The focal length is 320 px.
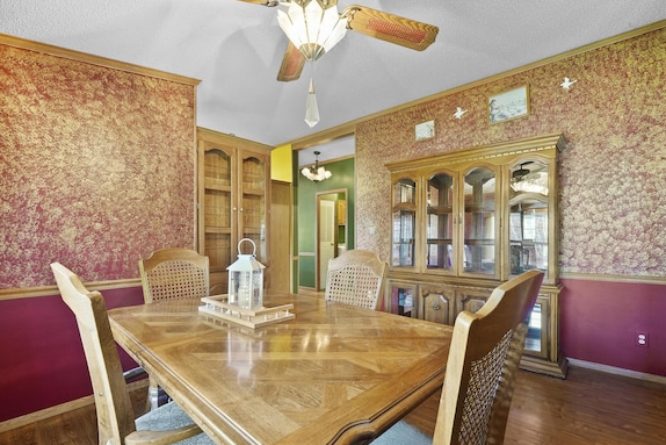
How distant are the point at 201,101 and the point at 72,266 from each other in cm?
209

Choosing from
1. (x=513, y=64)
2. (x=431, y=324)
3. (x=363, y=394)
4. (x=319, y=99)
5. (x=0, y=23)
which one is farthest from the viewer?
(x=319, y=99)

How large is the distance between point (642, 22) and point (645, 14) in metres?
0.11

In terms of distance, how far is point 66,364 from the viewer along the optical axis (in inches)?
90.5

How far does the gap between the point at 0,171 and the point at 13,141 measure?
0.73 feet

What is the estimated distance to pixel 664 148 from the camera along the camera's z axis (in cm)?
232

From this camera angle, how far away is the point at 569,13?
2.21 m

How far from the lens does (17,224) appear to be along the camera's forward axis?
7.29 feet

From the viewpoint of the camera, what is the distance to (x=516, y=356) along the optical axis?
0.82m

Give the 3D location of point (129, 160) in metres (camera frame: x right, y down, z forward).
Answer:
(-1.69, -0.51, 2.70)

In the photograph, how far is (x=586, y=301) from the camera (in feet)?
8.46

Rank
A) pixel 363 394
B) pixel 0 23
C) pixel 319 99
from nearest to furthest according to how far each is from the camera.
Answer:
1. pixel 363 394
2. pixel 0 23
3. pixel 319 99

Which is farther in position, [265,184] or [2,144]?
[265,184]

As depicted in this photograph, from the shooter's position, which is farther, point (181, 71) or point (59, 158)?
point (181, 71)

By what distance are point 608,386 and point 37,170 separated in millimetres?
4417

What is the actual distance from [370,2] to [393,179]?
1.75m

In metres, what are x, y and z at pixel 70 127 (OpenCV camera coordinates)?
(-1.96, -0.71, 2.44)

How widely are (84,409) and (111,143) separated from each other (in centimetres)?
200

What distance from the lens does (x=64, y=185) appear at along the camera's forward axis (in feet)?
7.88

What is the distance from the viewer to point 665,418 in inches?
73.3

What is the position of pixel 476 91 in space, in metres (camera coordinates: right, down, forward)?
(1.46, -1.33, 3.24)

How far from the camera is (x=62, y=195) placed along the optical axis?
7.84 ft

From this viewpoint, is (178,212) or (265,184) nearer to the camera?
(178,212)
